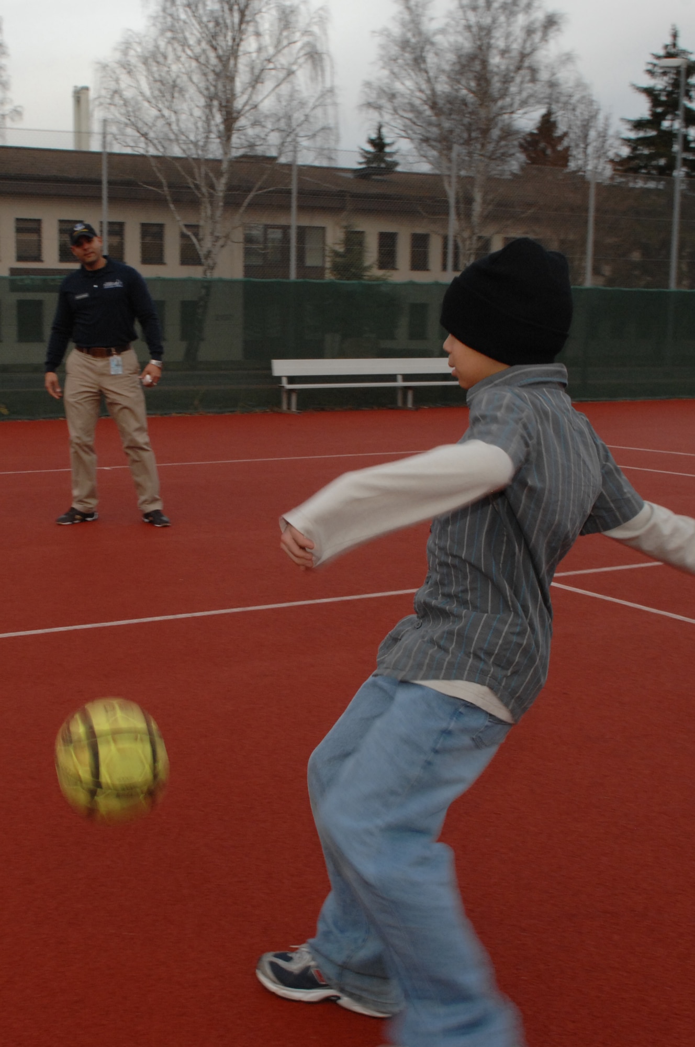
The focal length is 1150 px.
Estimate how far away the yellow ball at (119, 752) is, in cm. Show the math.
Opposite edges: (112, 698), (112, 821)
True size ≈ 28.8 cm
Size in pixels = 821 − 698 = 123 px
Distance = focal length × true size / size in pixels = 1150 × 28.8 / 123 = 269.3 cm
